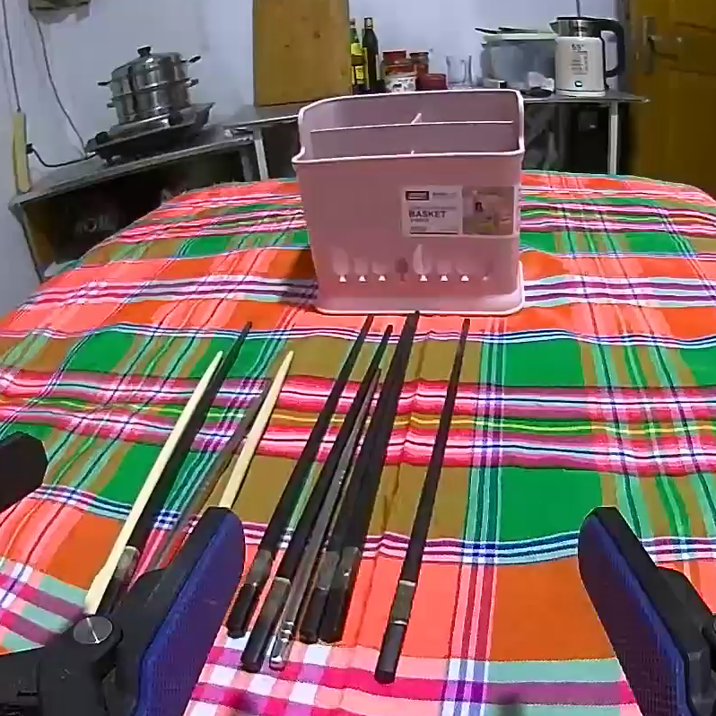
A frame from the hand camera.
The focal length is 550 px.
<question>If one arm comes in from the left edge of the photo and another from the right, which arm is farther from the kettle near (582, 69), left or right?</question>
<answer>Left</answer>
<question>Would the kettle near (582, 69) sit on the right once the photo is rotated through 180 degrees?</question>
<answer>No</answer>
